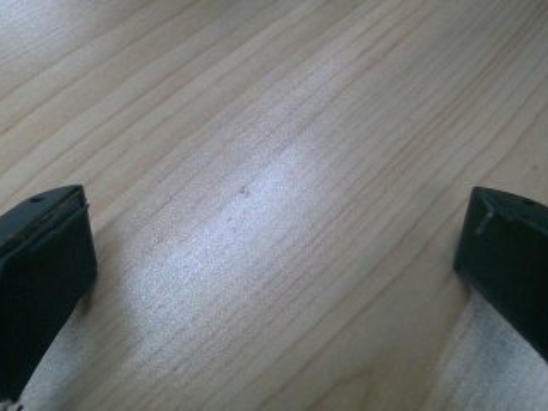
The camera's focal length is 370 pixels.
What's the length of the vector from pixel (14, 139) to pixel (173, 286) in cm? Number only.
6.7
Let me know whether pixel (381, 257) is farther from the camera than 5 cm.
yep
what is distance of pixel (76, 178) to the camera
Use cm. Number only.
10.2
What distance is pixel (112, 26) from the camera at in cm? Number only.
12.5
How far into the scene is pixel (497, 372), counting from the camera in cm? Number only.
9.2
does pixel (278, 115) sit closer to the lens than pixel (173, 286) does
nope
